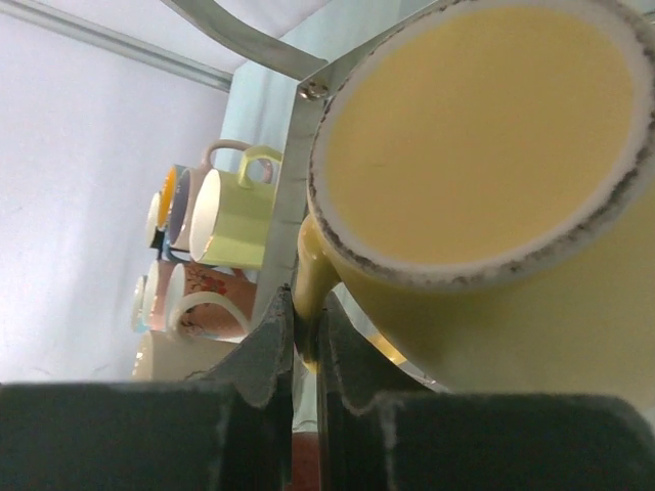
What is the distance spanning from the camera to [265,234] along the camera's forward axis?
36.7 cm

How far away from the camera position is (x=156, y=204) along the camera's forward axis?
626 millimetres

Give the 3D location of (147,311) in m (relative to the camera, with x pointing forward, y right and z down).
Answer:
(0.544, -0.225, 0.083)

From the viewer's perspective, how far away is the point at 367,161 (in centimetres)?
9.1

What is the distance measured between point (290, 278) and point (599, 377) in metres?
0.293

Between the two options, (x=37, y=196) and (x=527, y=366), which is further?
(x=37, y=196)

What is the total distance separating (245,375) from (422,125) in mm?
58

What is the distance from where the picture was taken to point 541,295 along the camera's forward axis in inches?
2.81

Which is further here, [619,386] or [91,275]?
[91,275]

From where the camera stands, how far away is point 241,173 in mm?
358

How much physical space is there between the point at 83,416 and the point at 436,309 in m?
0.059

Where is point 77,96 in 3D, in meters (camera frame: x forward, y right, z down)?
(0.761, -0.444, -0.264)

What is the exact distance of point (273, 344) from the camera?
94 mm

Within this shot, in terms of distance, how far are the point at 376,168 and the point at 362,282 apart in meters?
0.023

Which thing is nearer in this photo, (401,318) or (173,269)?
(401,318)

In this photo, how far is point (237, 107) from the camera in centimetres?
75.6

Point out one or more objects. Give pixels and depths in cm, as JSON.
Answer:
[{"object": "yellow cup", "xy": [530, 205], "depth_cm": 7.1}]

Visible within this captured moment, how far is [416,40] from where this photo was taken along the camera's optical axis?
0.311 ft
